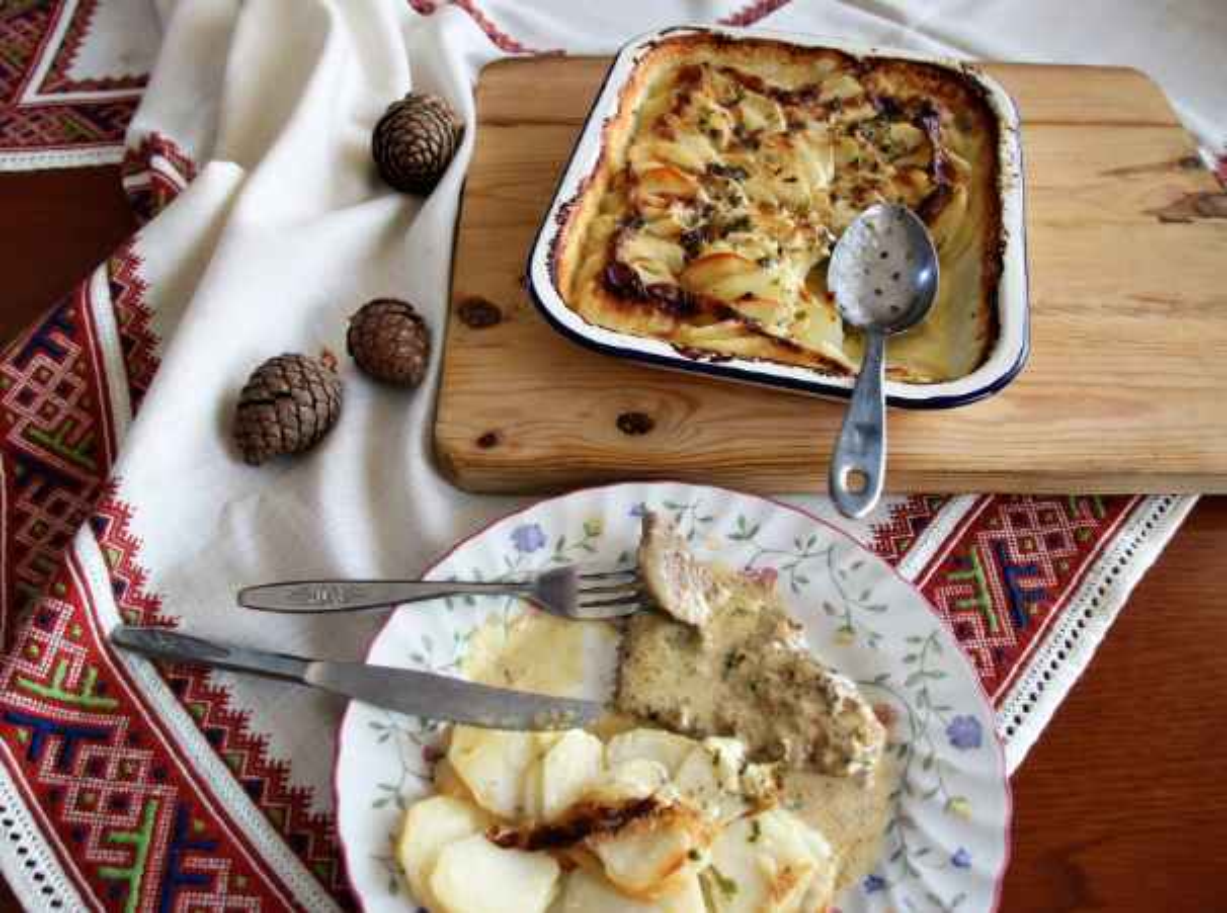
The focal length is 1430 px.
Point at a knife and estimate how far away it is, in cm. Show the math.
Location: (371, 683)
Edge pixels: (112, 634), (594, 719)
Size in pixels = √((594 − 112)² + (719 − 634)²) = 489 px
True size ≈ 20.3 cm
Distance from the camera = focal length × true size ÷ size in pixels = 1430 × 20.3 ÷ 489 = 59.4 cm
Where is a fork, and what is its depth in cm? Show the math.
Location: (539, 590)
Edge pixels: (239, 598), (644, 590)
Size in pixels = √((644 − 239)² + (598 − 590)²) = 405 px
True size ≈ 17.9 cm
Distance from the camera = focal length × true size ÷ size in pixels = 1430 × 17.9 ÷ 405 = 63.2 cm
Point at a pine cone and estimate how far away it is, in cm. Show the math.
Location: (288, 405)
Edge pixels: (241, 450), (335, 355)
Size in pixels = √((335 − 241)² + (450 − 355)²) = 134 px
True size ≈ 6.3 cm
Distance from the camera = focal length × true size ÷ size in pixels = 1430 × 6.3 ÷ 134 = 67.2 cm
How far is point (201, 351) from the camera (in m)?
0.697
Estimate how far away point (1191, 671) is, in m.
0.645
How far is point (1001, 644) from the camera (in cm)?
64.8
